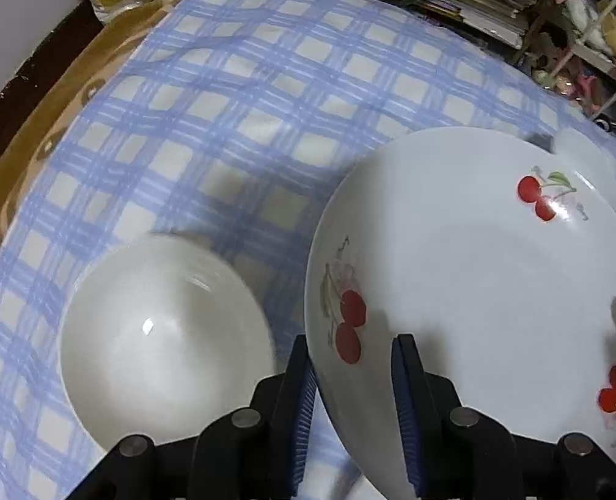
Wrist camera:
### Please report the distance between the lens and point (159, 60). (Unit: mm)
I'd say 328 mm.

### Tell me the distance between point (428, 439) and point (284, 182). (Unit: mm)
About 234 mm.

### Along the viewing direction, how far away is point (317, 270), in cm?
It's roughly 12.5 cm from the lens.

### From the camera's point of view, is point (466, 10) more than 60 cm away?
yes

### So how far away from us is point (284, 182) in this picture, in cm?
Close to 28.2 cm.

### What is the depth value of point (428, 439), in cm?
7.1 cm or so.

